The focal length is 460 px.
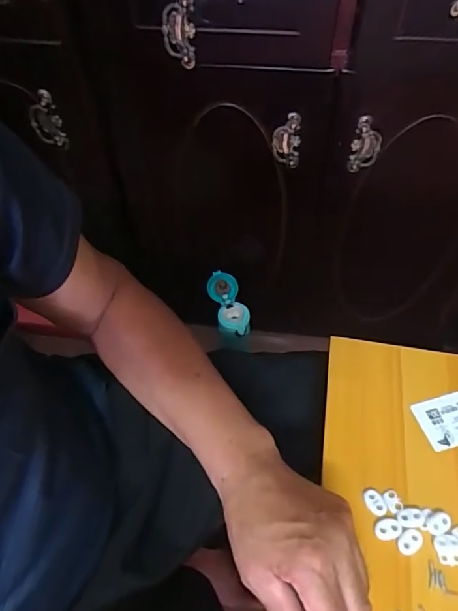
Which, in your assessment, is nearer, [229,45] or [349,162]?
[229,45]

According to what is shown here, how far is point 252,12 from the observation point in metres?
0.53

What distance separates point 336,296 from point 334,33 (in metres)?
0.48

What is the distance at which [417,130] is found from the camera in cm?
64.1

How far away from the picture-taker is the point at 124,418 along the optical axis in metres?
0.50

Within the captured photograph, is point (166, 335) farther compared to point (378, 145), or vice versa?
point (378, 145)

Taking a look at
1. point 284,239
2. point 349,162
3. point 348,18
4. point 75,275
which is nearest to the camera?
point 75,275

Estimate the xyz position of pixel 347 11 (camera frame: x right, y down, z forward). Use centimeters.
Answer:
(13.9, -34.5, 54.2)

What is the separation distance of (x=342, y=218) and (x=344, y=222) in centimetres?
1.2

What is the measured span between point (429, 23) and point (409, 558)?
1.815 ft

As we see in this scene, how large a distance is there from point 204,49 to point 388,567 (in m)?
0.59

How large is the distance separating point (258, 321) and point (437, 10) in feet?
2.04

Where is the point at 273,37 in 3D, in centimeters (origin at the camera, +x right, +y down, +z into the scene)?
(5.3, -32.4, 55.9)

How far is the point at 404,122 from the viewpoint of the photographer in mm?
632

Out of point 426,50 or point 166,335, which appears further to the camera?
point 426,50

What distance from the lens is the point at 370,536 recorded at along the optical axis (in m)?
0.39

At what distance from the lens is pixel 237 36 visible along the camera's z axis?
561 mm

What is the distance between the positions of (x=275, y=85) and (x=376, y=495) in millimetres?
512

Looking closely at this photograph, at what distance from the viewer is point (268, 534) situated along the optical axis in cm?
30.7

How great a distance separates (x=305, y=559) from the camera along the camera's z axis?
289 millimetres

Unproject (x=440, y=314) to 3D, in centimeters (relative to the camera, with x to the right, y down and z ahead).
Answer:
(40.6, 1.7, 88.6)

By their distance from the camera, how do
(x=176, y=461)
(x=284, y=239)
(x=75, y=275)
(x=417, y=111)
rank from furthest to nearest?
(x=284, y=239) → (x=417, y=111) → (x=176, y=461) → (x=75, y=275)

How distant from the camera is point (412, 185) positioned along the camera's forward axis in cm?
71.3
